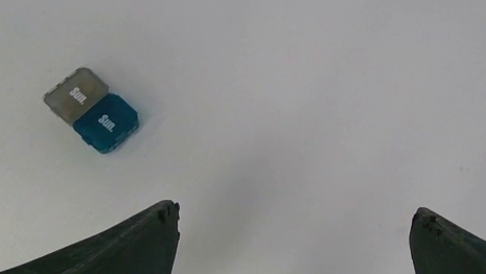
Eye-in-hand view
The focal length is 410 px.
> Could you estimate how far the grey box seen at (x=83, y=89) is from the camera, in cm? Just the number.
29.5
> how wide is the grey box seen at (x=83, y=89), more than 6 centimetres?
Nope.
